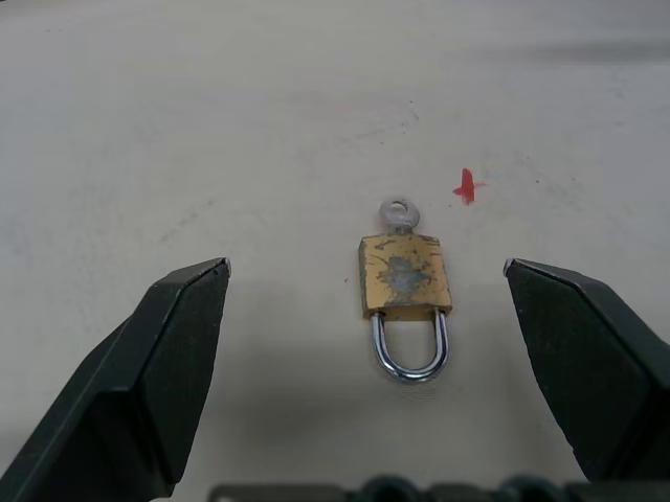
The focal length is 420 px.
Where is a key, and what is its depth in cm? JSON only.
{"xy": [399, 214], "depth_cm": 13.6}
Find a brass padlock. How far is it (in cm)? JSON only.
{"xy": [405, 278], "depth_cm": 11.5}
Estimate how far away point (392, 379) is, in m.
0.106
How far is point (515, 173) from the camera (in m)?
0.152
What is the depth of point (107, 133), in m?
0.158
